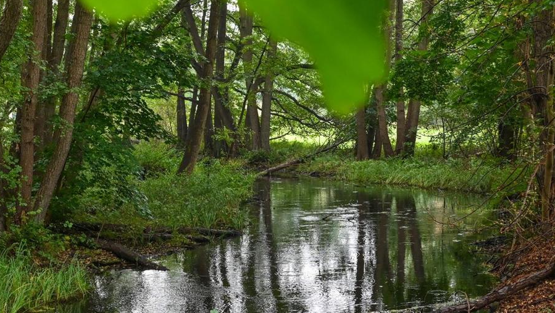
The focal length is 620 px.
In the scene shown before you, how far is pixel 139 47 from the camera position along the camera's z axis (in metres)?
11.5

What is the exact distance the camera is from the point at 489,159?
42.6 ft

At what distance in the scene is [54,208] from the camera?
11.3 meters

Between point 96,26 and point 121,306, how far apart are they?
15.0 ft

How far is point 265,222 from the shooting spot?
50.7 feet

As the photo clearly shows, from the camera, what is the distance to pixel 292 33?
0.87 ft

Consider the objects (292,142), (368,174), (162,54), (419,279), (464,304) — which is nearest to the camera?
(464,304)

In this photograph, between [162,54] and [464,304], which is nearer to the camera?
[464,304]

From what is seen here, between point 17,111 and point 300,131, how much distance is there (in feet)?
65.5

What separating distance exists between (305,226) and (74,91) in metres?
6.95

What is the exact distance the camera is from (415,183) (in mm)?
22897

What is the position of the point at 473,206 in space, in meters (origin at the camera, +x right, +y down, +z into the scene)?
(5.24, 1.35, 16.50)

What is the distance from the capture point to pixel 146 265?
10.9 meters

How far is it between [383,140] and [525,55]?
1899 cm

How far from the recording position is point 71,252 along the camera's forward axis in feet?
36.2

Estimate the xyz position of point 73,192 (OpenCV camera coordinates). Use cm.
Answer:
(-361, 64, 1130)

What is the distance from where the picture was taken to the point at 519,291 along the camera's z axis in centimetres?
812

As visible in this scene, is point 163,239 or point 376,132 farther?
point 376,132

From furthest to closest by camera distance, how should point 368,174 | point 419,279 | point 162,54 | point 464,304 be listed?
point 368,174, point 162,54, point 419,279, point 464,304

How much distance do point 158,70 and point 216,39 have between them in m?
5.51

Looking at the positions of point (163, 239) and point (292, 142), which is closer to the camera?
point (163, 239)

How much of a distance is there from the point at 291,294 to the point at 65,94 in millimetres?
4724

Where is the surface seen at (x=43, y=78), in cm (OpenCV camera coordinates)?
(-366, -123, 997)
